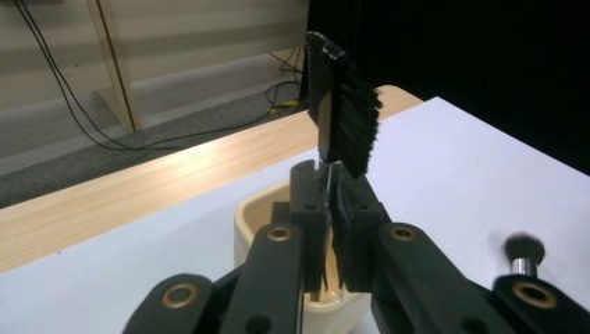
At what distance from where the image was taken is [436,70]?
1081 mm

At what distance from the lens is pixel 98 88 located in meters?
1.167

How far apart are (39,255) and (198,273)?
0.487 feet

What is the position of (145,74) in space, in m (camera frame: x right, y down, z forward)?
(-0.637, -0.394, 1.274)

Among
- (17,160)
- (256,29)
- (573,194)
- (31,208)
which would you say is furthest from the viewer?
(256,29)

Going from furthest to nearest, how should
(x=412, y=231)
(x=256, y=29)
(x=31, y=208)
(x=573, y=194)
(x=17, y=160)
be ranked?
1. (x=256, y=29)
2. (x=17, y=160)
3. (x=573, y=194)
4. (x=31, y=208)
5. (x=412, y=231)

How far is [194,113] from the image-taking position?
159.3cm

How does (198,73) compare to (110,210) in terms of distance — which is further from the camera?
(198,73)

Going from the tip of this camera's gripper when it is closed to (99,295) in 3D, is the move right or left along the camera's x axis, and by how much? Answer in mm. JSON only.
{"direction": "left", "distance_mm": 160}

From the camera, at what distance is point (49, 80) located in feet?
3.388

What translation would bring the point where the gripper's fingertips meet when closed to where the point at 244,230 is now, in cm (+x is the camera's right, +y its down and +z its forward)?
(-3.7, 2.7, 4.9)

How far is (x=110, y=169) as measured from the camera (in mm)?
1234

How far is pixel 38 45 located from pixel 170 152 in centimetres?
57.1

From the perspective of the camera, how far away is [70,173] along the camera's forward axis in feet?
3.889

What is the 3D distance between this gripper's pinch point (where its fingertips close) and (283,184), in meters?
0.083

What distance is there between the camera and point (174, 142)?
4.621ft

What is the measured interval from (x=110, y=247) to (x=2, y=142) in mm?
1266

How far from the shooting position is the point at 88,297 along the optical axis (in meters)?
0.228

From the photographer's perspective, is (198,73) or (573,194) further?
(198,73)

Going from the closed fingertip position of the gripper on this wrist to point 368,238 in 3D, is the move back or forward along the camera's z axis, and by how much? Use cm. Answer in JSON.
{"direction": "back", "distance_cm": 3.6}

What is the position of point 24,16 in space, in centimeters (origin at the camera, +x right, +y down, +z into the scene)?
(-81.5, -45.4, 90.4)

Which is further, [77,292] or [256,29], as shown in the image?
[256,29]

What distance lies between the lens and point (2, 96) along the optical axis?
3.206 feet

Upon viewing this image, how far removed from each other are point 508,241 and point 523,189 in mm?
128

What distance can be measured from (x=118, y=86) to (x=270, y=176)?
3.823 feet

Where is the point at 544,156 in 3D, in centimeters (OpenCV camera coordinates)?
(38.2, -1.6, 45.9)

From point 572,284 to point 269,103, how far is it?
1.606m
